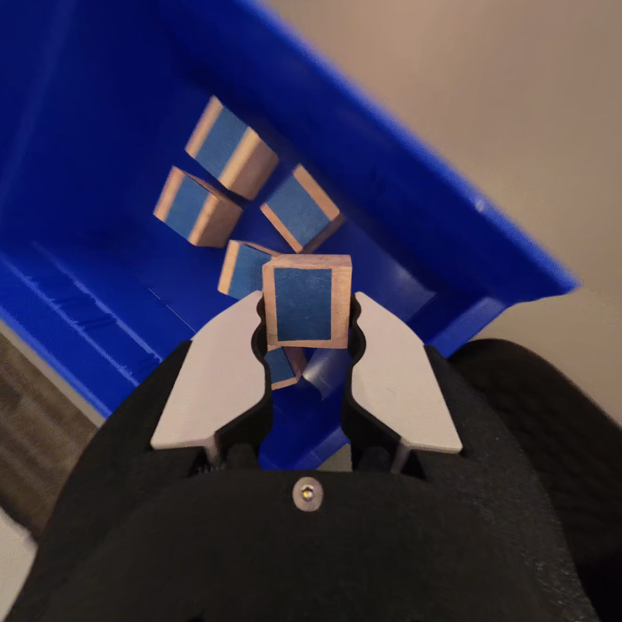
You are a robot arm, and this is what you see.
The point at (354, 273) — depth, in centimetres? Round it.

21 cm.

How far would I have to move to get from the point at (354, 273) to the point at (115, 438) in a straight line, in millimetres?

178 mm.

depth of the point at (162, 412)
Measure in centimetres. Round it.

7 cm.

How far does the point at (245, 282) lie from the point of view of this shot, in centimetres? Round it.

19 cm.

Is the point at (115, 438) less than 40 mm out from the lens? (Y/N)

N.

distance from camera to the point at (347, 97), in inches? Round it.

4 in.

